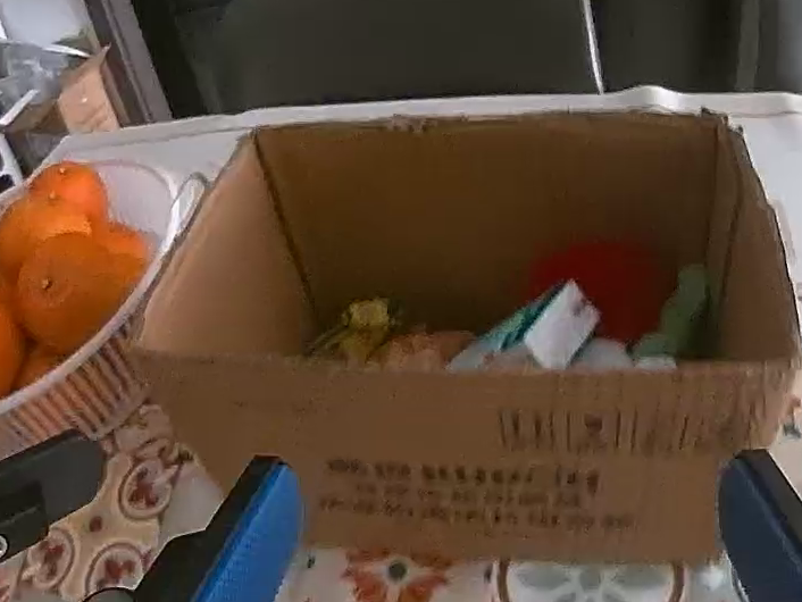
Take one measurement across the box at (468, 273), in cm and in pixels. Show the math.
Real span ≈ 19.6 cm
Opposite edges: (468, 119), (468, 557)
Span in pixels = 557 - 119 = 438 px
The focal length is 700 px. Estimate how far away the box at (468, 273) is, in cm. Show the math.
Depth = focal length × real span / span in pixels = 700 × 19.6 / 438 = 31.3 cm
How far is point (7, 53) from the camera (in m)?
1.294
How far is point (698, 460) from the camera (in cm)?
22.6
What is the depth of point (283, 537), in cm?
10.4
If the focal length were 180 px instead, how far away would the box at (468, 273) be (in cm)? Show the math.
Depth = focal length × real span / span in pixels = 180 × 19.6 / 438 = 8.1 cm
